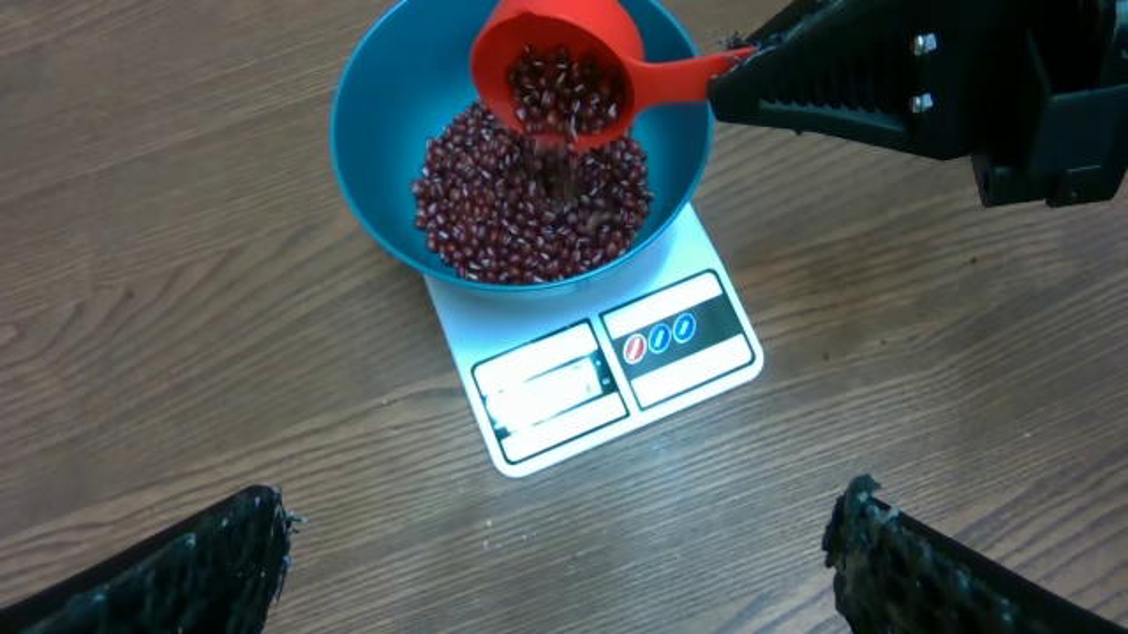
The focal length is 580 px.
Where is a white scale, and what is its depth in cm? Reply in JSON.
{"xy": [589, 360], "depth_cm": 30.1}
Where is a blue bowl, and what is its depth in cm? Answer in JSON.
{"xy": [406, 88], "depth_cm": 29.0}
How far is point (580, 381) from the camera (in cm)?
29.9
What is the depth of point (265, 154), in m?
0.368
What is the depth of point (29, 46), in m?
0.401
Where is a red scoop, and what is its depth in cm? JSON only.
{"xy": [589, 25], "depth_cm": 18.5}
